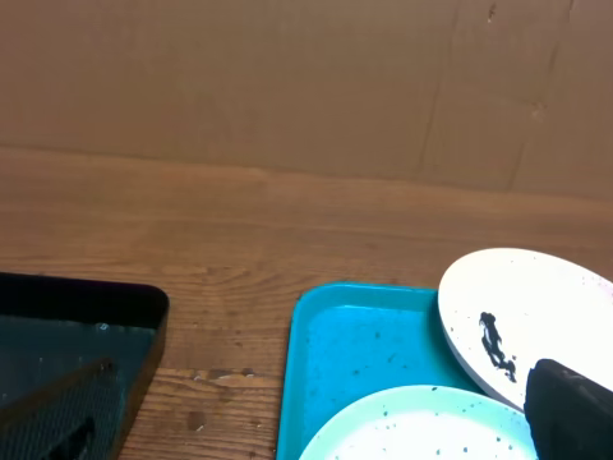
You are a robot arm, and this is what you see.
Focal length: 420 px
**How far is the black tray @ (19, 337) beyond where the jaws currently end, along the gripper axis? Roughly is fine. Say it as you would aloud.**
sixteen centimetres

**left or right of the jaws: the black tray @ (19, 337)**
left

